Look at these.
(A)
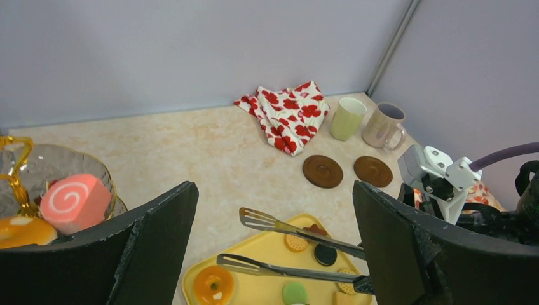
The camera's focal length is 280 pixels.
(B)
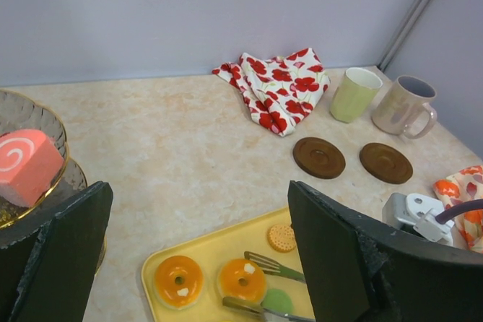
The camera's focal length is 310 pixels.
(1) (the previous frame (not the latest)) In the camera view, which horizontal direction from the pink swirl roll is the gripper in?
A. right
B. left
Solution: A. right
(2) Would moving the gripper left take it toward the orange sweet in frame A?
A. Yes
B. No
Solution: A. Yes
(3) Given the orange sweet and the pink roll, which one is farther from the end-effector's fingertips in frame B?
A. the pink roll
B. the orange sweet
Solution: B. the orange sweet
